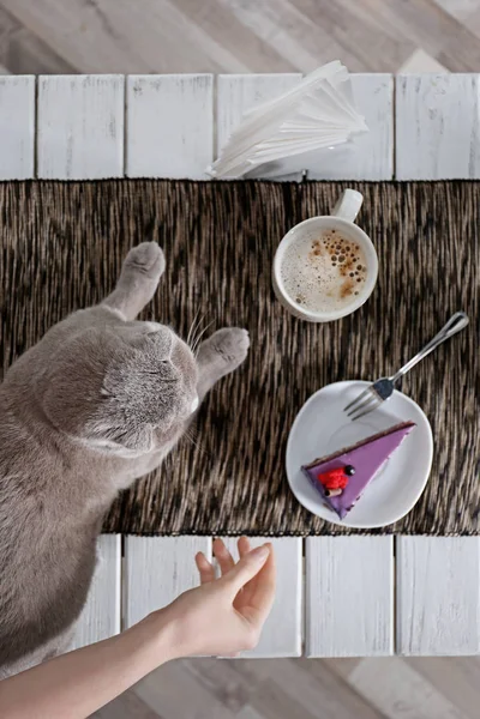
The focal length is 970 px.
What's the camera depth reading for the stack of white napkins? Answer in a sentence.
I'd say 0.947 m.
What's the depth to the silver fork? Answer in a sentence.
It's roughly 1.008 m from the lens.
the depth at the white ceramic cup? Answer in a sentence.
Its depth is about 0.975 m.
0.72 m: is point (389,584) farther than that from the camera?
Yes
